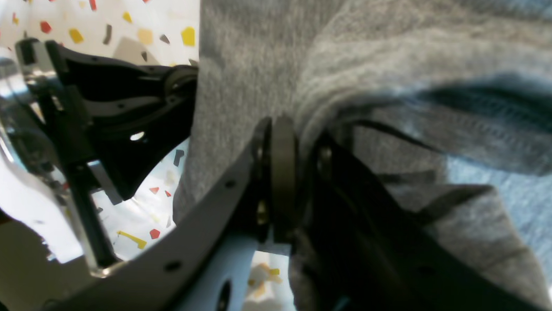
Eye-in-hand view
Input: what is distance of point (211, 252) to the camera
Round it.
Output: 6 cm
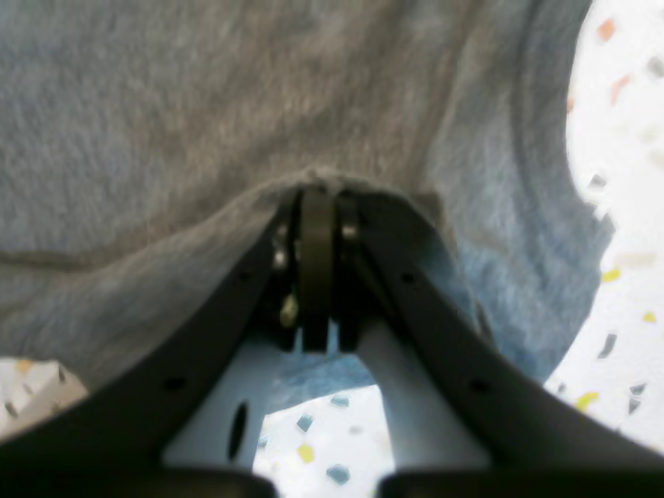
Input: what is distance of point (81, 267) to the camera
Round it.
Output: 17 cm
